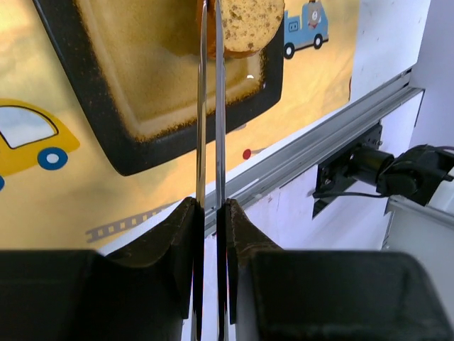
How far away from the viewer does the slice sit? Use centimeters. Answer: 20.5
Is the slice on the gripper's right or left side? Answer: right
